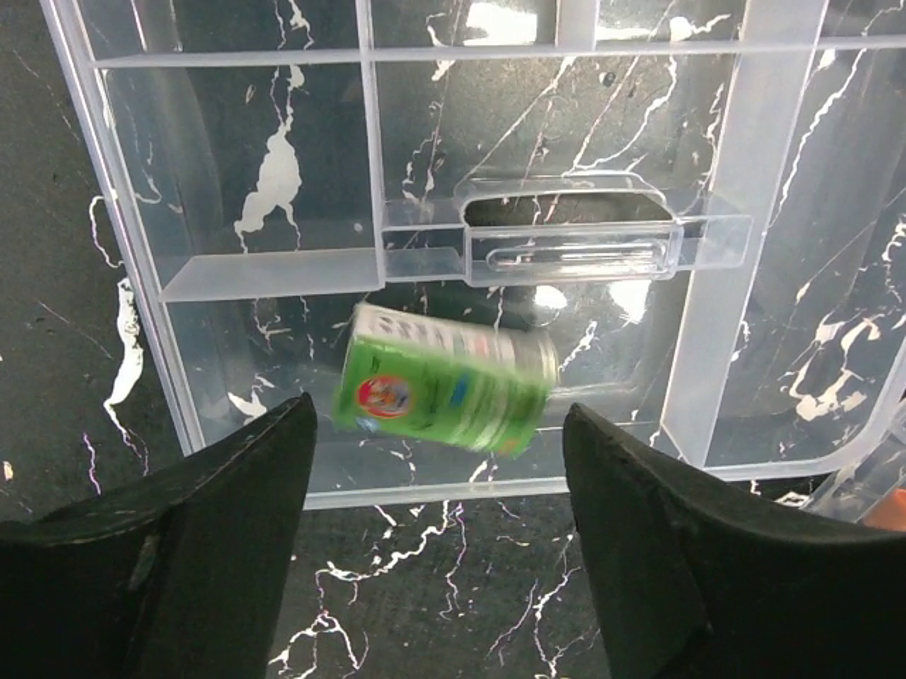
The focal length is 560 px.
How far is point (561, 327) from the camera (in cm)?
16.8
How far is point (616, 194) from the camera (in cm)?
14.9
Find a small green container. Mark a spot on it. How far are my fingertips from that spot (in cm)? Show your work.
Where the fingertips would meet: at (436, 413), depth ≈ 14.9 cm
Small green container: at (446, 379), depth ≈ 14.2 cm
Forward = object depth - fingertip depth = 14.2 - 14.9 = -0.7 cm
Right of the fingertips ≈ 0.3 cm
Down from the fingertips ≈ -1.0 cm
Distance = sqrt(forward^2 + right^2 + down^2) = sqrt((-0.7)^2 + 0.3^2 + (-1.0)^2) = 1.3 cm
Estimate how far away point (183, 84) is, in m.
0.130
